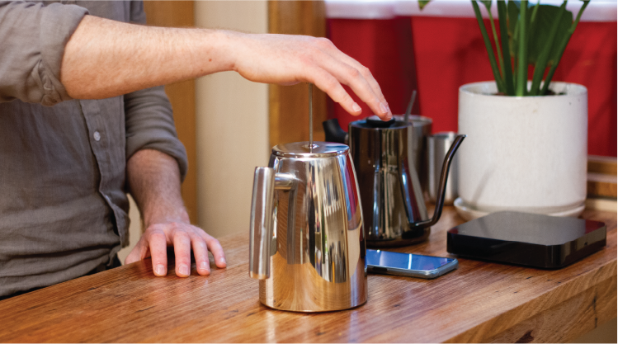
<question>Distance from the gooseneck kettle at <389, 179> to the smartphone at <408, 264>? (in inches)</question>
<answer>I'd say 5.7 in.</answer>
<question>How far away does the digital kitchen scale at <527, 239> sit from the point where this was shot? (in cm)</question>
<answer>Somewhere near 122.6 cm.</answer>
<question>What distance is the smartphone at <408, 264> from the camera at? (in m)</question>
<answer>Roughly 1.196 m from the viewpoint.</answer>
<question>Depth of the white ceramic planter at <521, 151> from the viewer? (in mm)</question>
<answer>Close to 1413 mm.</answer>
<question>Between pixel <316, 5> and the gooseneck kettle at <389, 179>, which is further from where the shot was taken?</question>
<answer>Pixel <316, 5> sits farther back.</answer>
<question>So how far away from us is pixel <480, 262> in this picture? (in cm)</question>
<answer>Looks like 123.9 cm.</answer>
